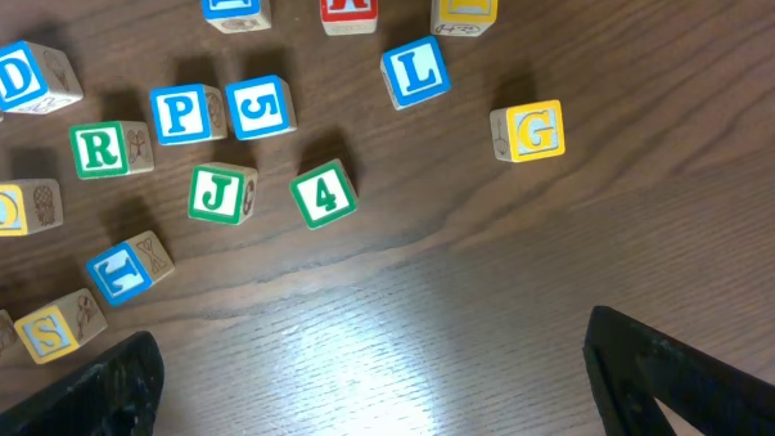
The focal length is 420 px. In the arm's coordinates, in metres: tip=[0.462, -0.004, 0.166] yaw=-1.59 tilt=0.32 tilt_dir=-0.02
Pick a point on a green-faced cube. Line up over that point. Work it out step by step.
Green-faced cube: pixel (321, 190)
Where the gripper would land: (361, 228)
Offset right in the picture ~ -0.023 m
Offset up in the picture ~ 0.027 m
Picture right, in the arm's axes = (cos(yaw), sin(yaw)) = (cos(-1.59), sin(-1.59)) = (-0.019, -1.000)
Picture up, in the arm's axes = (-sin(yaw), cos(yaw)) = (1.000, -0.019)
Move = offset right * picture right + offset up * picture up = -0.023 * (-0.019, -1.000) + 0.027 * (1.000, -0.019) = (0.027, 0.022) m
Target = tip + move = (0.462, -0.004) + (0.027, 0.022) = (0.489, 0.018) m
Length of the move = sqrt(0.027**2 + 0.022**2) = 0.035 m
Lined up already (within 0.02 m)? 0.035 >= 0.02, so no
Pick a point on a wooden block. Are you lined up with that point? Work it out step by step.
Wooden block: pixel (17, 205)
Where the gripper would land: (361, 228)
Offset right in the picture ~ -0.197 m
Offset up in the picture ~ 0.018 m
Picture right, in the arm's axes = (cos(yaw), sin(yaw)) = (cos(-1.59), sin(-1.59)) = (-0.019, -1.000)
Picture up, in the arm's axes = (-sin(yaw), cos(yaw)) = (1.000, -0.019)
Move = offset right * picture right + offset up * picture up = -0.197 * (-0.019, -1.000) + 0.018 * (1.000, -0.019) = (0.022, 0.197) m
Target = tip + move = (0.462, -0.004) + (0.022, 0.197) = (0.484, 0.193) m
Length of the move = sqrt(0.022**2 + 0.197**2) = 0.198 m
Lined up (within 0.02 m)? 0.198 >= 0.02, so no
